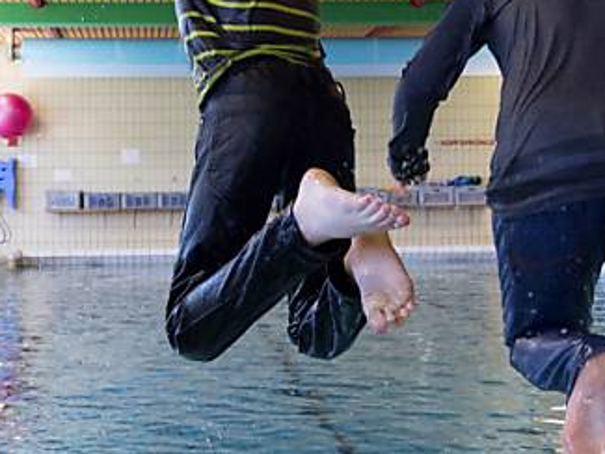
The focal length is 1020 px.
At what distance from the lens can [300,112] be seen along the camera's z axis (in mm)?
2390

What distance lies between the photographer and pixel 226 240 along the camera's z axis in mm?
2386

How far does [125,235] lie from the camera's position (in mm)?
16036

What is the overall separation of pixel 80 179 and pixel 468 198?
614cm

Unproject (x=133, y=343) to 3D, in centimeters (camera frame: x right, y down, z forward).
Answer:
(-108, 74, 631)

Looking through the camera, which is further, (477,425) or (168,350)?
(168,350)

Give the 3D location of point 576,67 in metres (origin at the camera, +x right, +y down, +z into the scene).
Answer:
(0.52, -0.30, 2.08)

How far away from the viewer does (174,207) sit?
1596 cm

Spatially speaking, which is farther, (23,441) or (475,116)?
(475,116)

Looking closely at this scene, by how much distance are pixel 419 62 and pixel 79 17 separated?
12.0 meters

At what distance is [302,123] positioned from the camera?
7.85ft

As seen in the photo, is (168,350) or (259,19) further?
(168,350)

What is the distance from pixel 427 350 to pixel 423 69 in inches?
160

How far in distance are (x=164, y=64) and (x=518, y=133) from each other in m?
13.9

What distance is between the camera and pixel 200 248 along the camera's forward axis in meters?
2.37

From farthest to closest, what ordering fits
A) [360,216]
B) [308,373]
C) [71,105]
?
[71,105] > [308,373] > [360,216]

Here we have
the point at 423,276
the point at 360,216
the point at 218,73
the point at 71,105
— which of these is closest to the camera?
the point at 360,216

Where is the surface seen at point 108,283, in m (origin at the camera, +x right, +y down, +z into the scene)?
(-2.20, 0.64, 11.31)

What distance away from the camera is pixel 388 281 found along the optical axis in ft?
7.12

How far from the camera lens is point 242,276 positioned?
221 cm

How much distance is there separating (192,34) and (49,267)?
12.6m

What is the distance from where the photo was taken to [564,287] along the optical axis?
2108 millimetres

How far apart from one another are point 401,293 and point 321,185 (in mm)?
284
